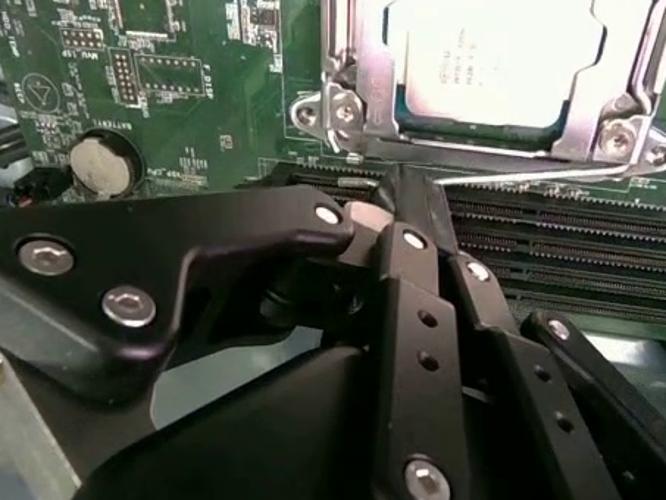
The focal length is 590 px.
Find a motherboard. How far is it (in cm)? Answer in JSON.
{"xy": [193, 37], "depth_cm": 15.8}
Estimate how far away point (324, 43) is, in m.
0.147
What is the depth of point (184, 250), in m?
0.088
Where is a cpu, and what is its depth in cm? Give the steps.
Location: (499, 25)
Edges: (411, 22), (602, 35)
Span in pixels = √((602 − 411)² + (35 − 22)²) = 191 px
Actual span ≈ 4.4 cm
Depth = focal length × actual span / span in pixels = 590 × 4.4 / 191 = 13.6 cm
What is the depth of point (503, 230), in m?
0.170
